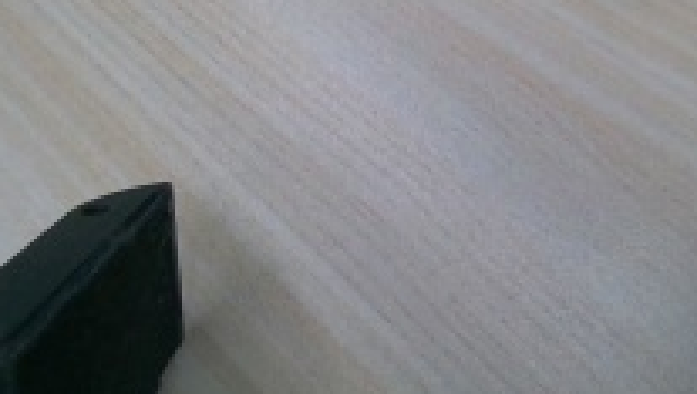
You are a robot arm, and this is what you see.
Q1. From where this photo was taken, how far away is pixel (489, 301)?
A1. 10.3 cm

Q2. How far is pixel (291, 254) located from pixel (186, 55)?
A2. 4.1 cm

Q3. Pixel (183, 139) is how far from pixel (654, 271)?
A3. 7.4 cm

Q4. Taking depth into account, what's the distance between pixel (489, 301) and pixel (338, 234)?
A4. 2.4 cm

